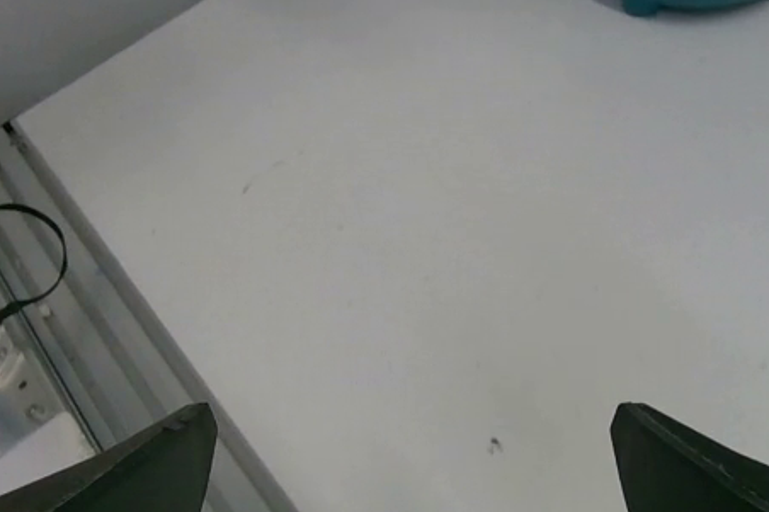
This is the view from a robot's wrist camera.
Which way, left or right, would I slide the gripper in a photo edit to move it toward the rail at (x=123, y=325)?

left

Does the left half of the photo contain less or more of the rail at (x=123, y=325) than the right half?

more

